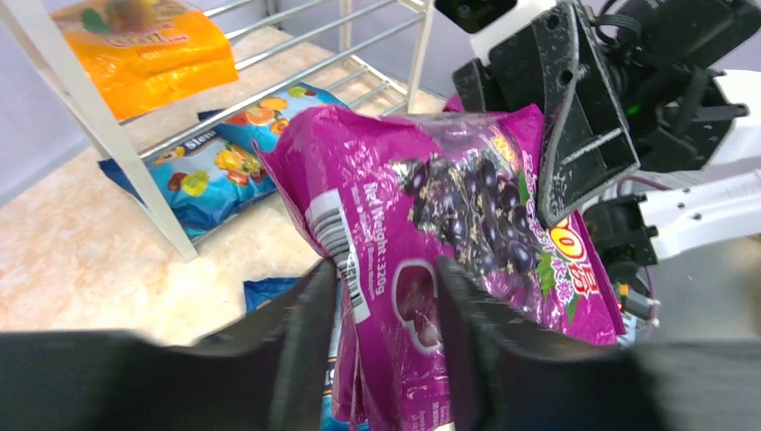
If the image is split into two equal columns numbered 0 and 1 from the right, which holds the orange bag seen at (149, 45), column 0 or column 1? -> Column 1.
Which direction, right or left, would you tug the orange bag seen at (149, 45) to get it farther from the middle of the image? -> Left.
